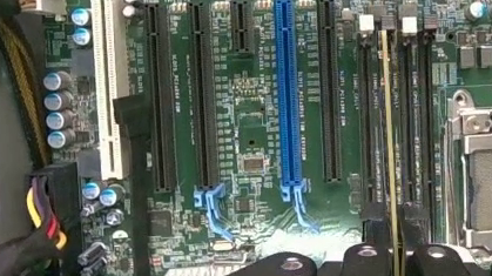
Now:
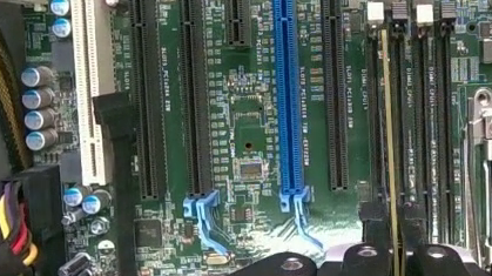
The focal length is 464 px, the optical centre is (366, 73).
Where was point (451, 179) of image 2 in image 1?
[432, 171]
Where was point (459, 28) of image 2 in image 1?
[439, 37]
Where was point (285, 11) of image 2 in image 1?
[286, 22]
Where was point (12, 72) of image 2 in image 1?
[35, 76]
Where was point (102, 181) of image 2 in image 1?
[120, 175]
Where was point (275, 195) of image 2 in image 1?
[275, 187]
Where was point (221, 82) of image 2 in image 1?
[226, 86]
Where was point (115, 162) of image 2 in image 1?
[132, 158]
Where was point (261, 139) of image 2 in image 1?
[263, 136]
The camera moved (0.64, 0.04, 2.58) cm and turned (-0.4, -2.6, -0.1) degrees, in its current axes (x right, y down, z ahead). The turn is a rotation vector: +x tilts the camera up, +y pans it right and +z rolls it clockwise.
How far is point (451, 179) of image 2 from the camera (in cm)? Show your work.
In image 1: (432, 171)
Lens distortion: small
Without the rotation = (432, 171) rotated by (0.4, 2.6, 0.1) degrees = (453, 168)
Parallax in y = 168 - 179 = -11 px
Pixels from centre = 168 - 73 = 95 px
Depth = (focal length * move down - pixels from centre * move ahead) / parallax = (464 * 0.04 - 95 * 2.58) / (-11) = (18.56 - 245.1) / (-11) = -226.54 / (-11) = 20.6 cm
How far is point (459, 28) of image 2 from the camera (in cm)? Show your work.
In image 1: (439, 37)
Lens distortion: small
Without the rotation = (439, 37) rotated by (0.4, 2.6, 0.1) degrees = (461, 34)
Parallax in y = 34 - 28 = 6 px, too small to triangulate
Estimated depth ~ 21.2 cm
